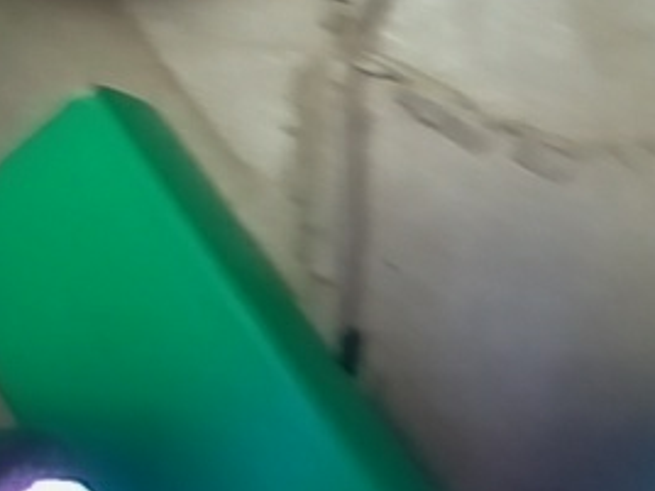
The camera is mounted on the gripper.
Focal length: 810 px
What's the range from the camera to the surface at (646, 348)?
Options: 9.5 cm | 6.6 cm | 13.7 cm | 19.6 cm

9.5 cm

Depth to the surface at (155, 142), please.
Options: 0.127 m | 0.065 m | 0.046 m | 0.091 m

0.091 m

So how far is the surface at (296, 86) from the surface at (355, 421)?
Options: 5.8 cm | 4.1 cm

4.1 cm

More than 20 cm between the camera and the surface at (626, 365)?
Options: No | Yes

No

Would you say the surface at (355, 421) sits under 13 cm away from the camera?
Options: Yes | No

Yes

